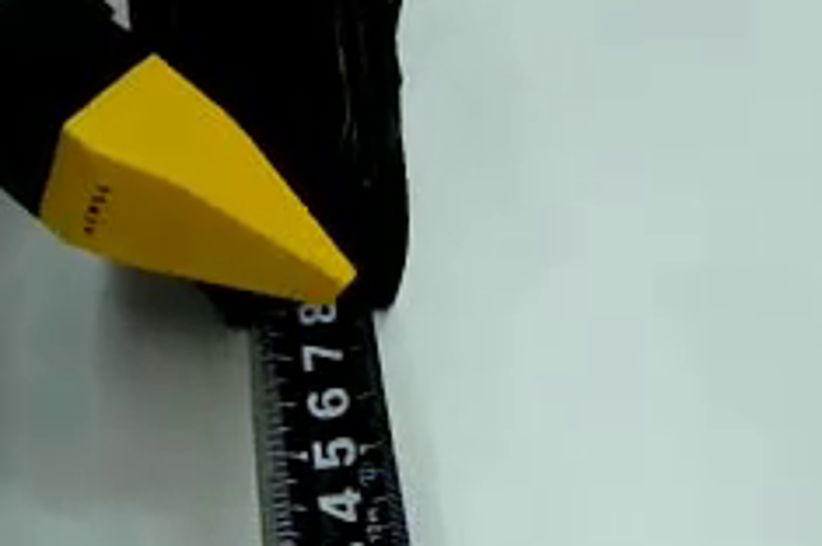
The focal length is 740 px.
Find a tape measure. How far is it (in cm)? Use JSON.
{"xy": [337, 533], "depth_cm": 11.7}
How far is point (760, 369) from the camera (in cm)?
15.0
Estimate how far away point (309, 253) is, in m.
0.115
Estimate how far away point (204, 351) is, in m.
0.162
